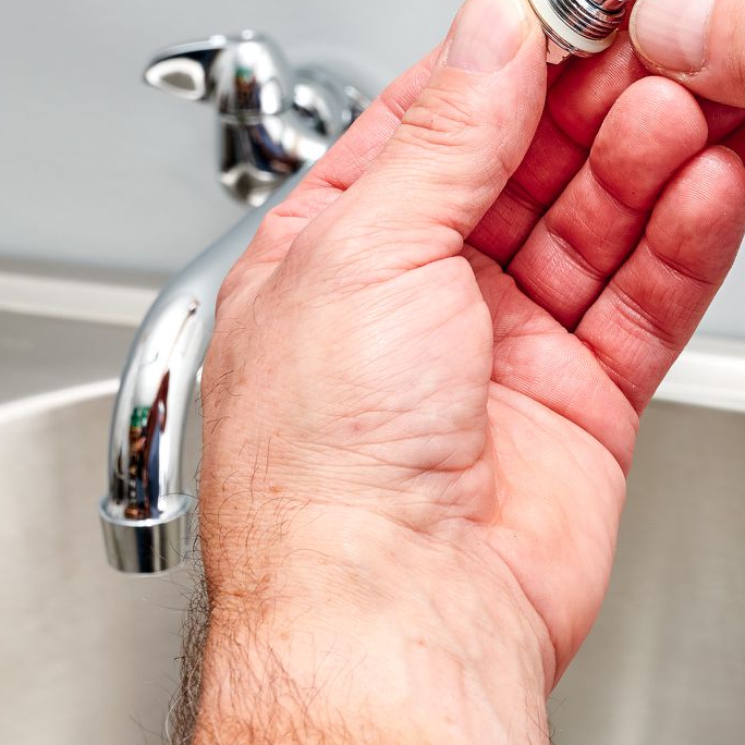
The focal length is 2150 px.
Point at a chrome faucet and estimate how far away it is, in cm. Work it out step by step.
Pixel: (187, 306)
Opposite edges: (119, 565), (276, 47)
Span in pixels = √((276 − 119)² + (565 − 47)²) = 541 px
Physical span ≈ 14.0 cm
Depth = focal length × physical span / span in pixels = 2150 × 14.0 / 541 = 55.6 cm
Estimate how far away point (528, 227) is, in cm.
58.6
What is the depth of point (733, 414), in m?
0.672
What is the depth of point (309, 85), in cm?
64.9
